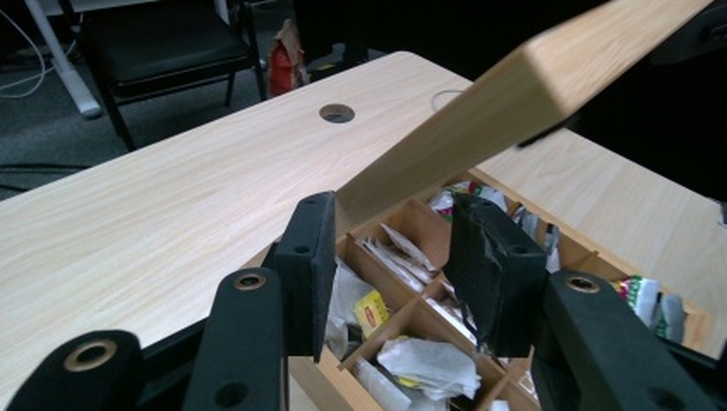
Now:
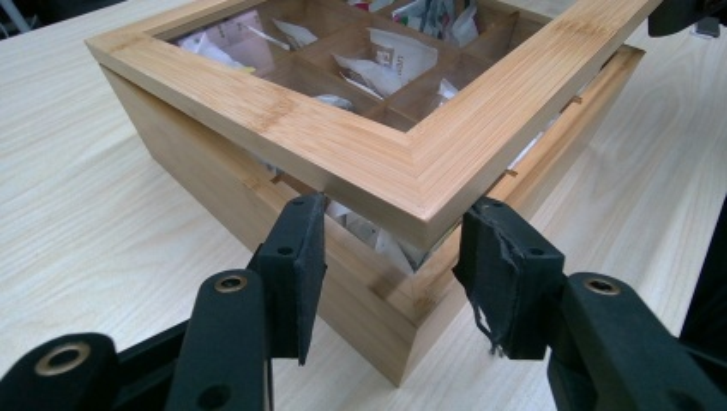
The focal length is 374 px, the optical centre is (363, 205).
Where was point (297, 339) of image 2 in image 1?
on the gripper
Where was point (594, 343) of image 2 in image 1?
on the gripper
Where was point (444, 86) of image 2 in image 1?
hidden
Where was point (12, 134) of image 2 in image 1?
[128, 290]
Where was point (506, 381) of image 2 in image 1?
out of view
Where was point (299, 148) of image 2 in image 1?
out of view
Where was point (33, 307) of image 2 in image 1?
out of view
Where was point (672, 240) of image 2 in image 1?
out of view
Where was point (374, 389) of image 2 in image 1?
out of view
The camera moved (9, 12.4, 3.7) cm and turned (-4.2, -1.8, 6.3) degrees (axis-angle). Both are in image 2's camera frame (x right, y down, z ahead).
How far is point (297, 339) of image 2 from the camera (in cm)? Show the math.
In image 1: it moves with the camera, so can't triangulate
Estimated depth ≈ 7.6 cm
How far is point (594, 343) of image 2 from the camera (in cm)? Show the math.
In image 1: it moves with the camera, so can't triangulate
Estimated depth ≈ 5.6 cm
